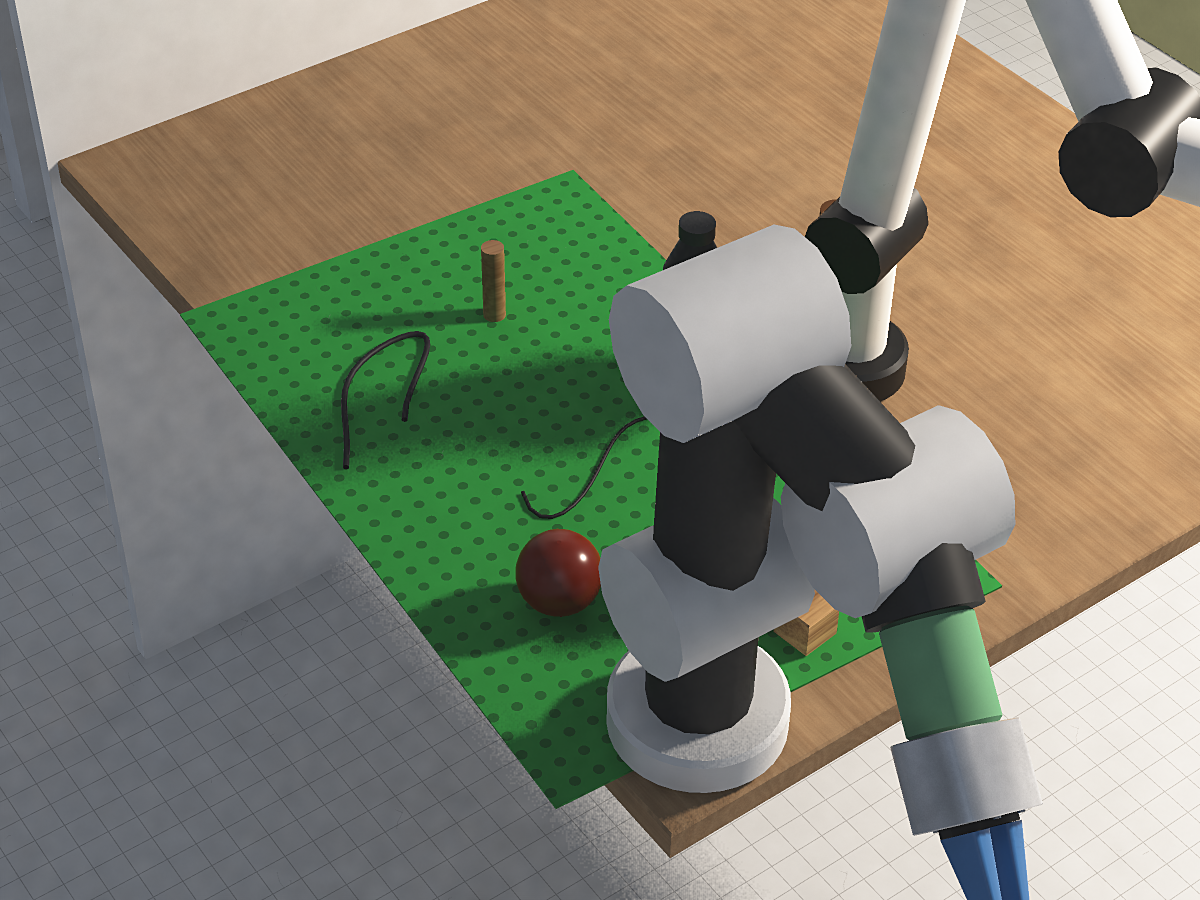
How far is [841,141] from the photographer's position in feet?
7.096

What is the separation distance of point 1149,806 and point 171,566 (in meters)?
1.131

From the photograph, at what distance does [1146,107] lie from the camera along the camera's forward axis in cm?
145.8

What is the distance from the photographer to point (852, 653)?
1.683m

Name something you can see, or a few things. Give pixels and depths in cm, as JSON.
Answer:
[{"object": "ball", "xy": [558, 572], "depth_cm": 166.2}]

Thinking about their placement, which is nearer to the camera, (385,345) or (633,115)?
(385,345)

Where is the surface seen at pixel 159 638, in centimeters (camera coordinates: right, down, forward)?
(-51.4, 22.0, 260.8)

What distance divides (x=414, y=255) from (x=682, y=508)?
2.196 feet

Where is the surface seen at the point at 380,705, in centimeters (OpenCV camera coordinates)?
(-25.2, 29.4, 256.7)

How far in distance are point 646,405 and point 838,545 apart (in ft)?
0.490

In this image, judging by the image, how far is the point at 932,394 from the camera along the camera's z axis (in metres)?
1.899

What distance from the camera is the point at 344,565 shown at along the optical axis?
2.727 m

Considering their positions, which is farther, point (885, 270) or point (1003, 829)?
point (885, 270)

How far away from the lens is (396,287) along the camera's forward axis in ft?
6.537

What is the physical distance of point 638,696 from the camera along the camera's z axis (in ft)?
5.267

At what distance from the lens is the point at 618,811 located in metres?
2.461

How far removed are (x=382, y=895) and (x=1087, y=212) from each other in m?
1.021

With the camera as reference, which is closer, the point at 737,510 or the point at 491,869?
the point at 737,510
